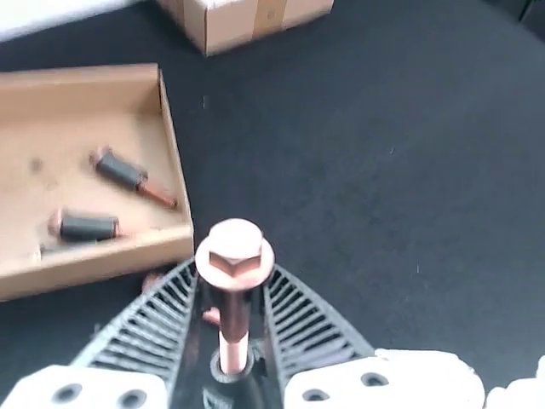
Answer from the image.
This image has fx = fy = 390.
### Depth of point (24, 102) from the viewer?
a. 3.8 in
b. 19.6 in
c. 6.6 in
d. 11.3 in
d. 11.3 in

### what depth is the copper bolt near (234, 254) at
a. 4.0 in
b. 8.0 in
a. 4.0 in

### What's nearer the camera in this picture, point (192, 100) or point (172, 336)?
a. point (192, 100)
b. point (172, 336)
b. point (172, 336)

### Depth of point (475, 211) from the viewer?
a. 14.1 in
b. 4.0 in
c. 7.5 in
a. 14.1 in

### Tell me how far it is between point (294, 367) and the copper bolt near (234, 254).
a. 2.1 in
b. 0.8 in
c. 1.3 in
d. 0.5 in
c. 1.3 in

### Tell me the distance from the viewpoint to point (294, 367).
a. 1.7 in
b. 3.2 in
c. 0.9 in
b. 3.2 in

